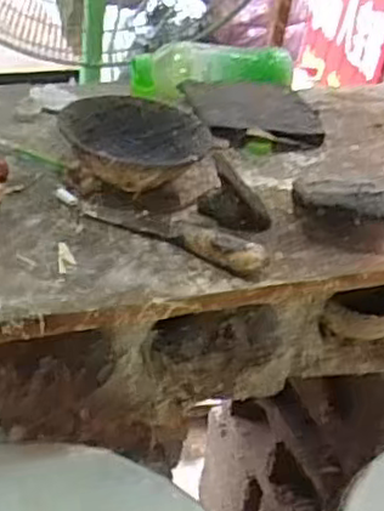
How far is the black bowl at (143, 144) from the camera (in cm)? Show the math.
Edge pixels: (61, 135), (210, 135)
Real size ≈ 14.8 cm
Apparent size = 210 - 61 = 149 px
Focal length ≈ 760 px
Distance from the camera = focal length * real size / apparent size = 760 * 14.8 / 149 = 75.5 cm
